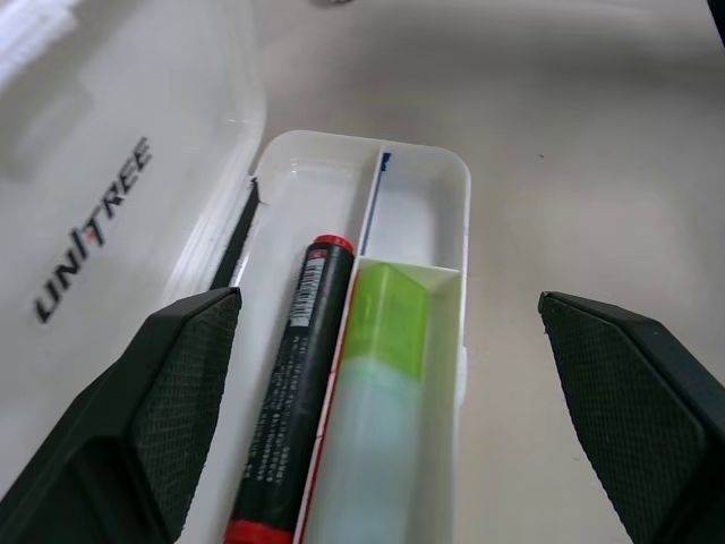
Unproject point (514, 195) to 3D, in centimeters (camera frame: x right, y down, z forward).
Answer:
(6.5, -3.3, 18.9)

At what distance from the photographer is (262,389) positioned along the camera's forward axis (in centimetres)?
14.7

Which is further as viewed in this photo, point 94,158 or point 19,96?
point 94,158

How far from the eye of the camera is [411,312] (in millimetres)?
145

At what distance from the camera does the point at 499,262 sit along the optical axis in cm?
17.2

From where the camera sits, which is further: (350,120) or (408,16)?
(408,16)

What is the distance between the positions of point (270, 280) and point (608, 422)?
12.2 cm

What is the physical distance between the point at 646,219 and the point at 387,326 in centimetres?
12.5

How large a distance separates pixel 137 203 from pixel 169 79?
3.6cm

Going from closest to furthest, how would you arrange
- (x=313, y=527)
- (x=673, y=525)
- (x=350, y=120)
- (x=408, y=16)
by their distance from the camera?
(x=673, y=525), (x=313, y=527), (x=350, y=120), (x=408, y=16)

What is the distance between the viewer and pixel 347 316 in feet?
0.47

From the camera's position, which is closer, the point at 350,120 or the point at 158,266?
the point at 158,266

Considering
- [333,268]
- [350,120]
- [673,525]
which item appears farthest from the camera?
[350,120]

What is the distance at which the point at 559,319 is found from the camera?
0.10 metres

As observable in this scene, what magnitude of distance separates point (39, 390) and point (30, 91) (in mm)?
60

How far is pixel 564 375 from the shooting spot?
0.304 feet

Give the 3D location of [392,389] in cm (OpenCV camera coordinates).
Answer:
(0.9, 3.4, 13.1)

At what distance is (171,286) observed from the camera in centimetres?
14.3

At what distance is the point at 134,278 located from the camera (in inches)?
4.87

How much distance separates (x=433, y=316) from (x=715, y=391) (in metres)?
0.09

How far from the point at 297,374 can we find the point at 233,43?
0.12 metres

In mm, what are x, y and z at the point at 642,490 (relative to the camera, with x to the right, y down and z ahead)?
(43, 33, 67)

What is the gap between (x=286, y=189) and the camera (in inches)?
7.49
